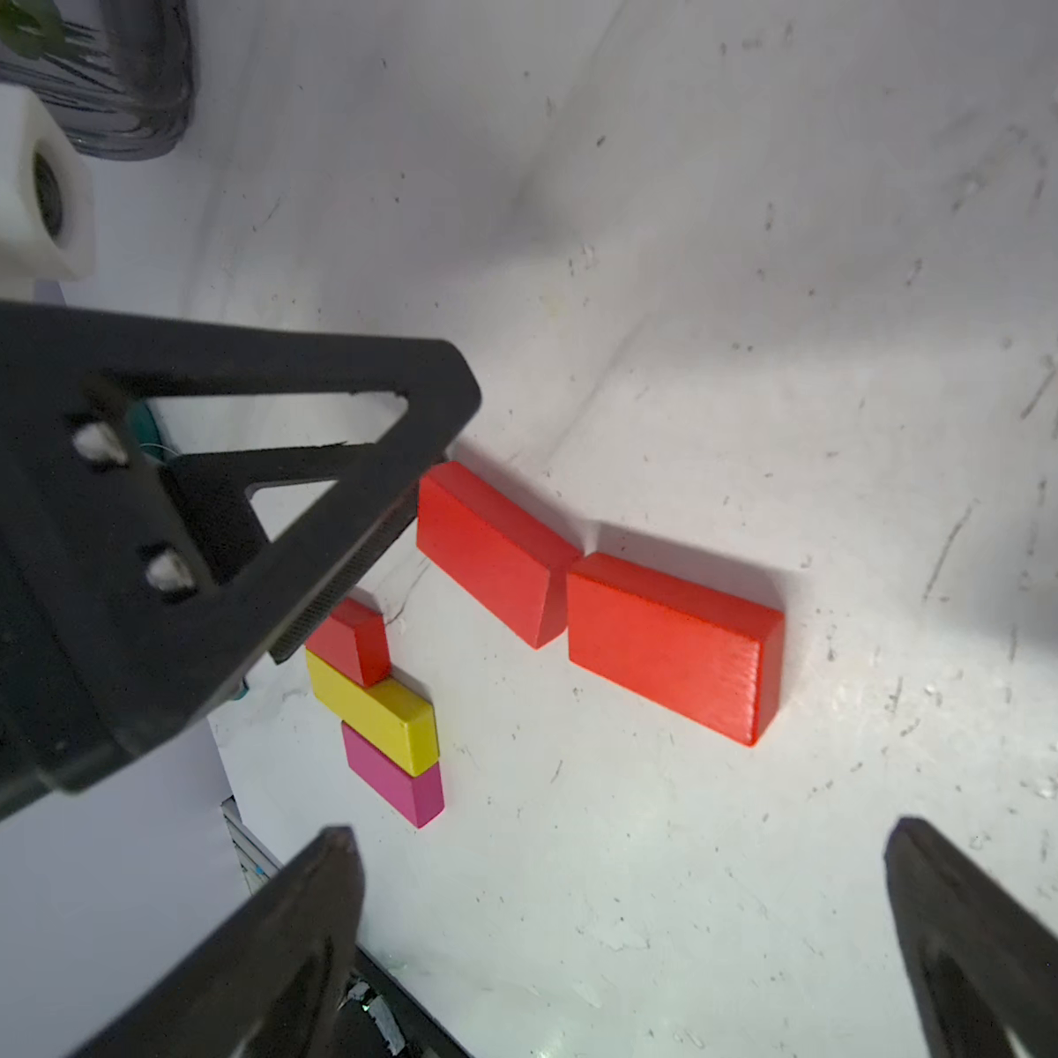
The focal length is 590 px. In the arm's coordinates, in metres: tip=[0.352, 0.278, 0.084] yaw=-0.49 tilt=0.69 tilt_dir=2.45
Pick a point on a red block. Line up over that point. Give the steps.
Red block: at (678, 641)
Going straight down, the gripper lands at: (777, 686)
Gap right in the picture ≈ -0.024 m
Gap up in the picture ≈ 0.005 m
Picture right, in the arm's axes = (cos(yaw), sin(yaw)) = (cos(-0.49), sin(-0.49)) = (0.882, -0.471)
Picture up, in the arm's axes = (-sin(yaw), cos(yaw)) = (0.471, 0.882)
Move = gap right × picture right + gap up × picture up = -0.024 × (0.882, -0.471) + 0.005 × (0.471, 0.882) = (-0.019, 0.016) m
New position = tip + move = (0.352, 0.278) + (-0.019, 0.016) = (0.333, 0.294) m
Length of the move = √((-0.019)² + 0.016²) = 0.025 m
Already lined up (within 0.02 m)? 0.025 ≥ 0.02, so no
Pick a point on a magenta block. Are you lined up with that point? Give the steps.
Magenta block: at (413, 795)
Going straight down, the gripper lands at: (777, 686)
Gap right in the picture ≈ -0.162 m
Gap up in the picture ≈ -0.119 m
Picture right, in the arm's axes = (cos(yaw), sin(yaw)) = (cos(-0.49), sin(-0.49)) = (0.882, -0.471)
Picture up, in the arm's axes = (-sin(yaw), cos(yaw)) = (0.471, 0.882)
Move = gap right × picture right + gap up × picture up = -0.162 × (0.882, -0.471) + (-0.119) × (0.471, 0.882) = (-0.199, -0.029) m
New position = tip + move = (0.352, 0.278) + (-0.199, -0.029) = (0.153, 0.249) m
Length of the move = √((-0.199)² + (-0.029)²) = 0.201 m
Lined up (within 0.02 m)? 0.201 ≥ 0.02, so no
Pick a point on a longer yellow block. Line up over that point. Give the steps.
Longer yellow block: at (384, 711)
Going straight down, the gripper lands at: (777, 686)
Gap right in the picture ≈ -0.175 m
Gap up in the picture ≈ -0.082 m
Picture right, in the arm's axes = (cos(yaw), sin(yaw)) = (cos(-0.49), sin(-0.49)) = (0.882, -0.471)
Picture up, in the arm's axes = (-sin(yaw), cos(yaw)) = (0.471, 0.882)
Move = gap right × picture right + gap up × picture up = -0.175 × (0.882, -0.471) + (-0.082) × (0.471, 0.882) = (-0.193, 0.010) m
New position = tip + move = (0.352, 0.278) + (-0.193, 0.010) = (0.159, 0.288) m
Length of the move = √((-0.193)² + 0.010²) = 0.193 m
Already lined up (within 0.02 m)? 0.193 ≥ 0.02, so no
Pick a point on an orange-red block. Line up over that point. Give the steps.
Orange-red block: at (349, 641)
Going straight down, the gripper lands at: (777, 686)
Gap right in the picture ≈ -0.196 m
Gap up in the picture ≈ -0.057 m (measured parallel to the ground, though from here the point appears above the landing spot)
Picture right, in the arm's axes = (cos(yaw), sin(yaw)) = (cos(-0.49), sin(-0.49)) = (0.882, -0.471)
Picture up, in the arm's axes = (-sin(yaw), cos(yaw)) = (0.471, 0.882)
Move = gap right × picture right + gap up × picture up = -0.196 × (0.882, -0.471) + (-0.057) × (0.471, 0.882) = (-0.200, 0.042) m
New position = tip + move = (0.352, 0.278) + (-0.200, 0.042) = (0.152, 0.320) m
Length of the move = √((-0.200)² + 0.042²) = 0.204 m
Already lined up (within 0.02 m)? 0.204 ≥ 0.02, so no
